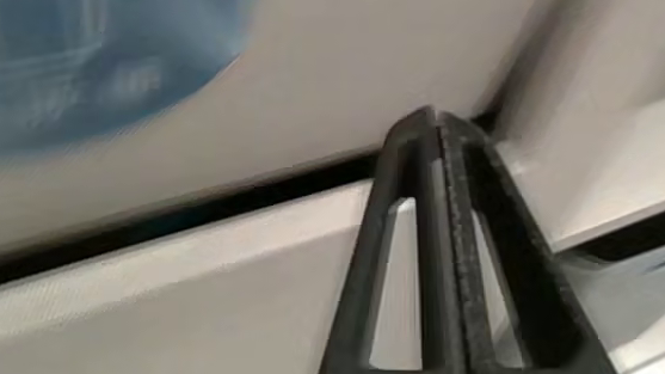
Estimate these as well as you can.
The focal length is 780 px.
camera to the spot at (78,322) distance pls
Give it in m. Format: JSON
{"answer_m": 0.248}
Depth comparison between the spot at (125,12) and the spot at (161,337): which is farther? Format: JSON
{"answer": "spot at (161,337)"}
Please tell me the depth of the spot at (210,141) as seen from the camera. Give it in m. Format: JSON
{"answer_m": 0.224}
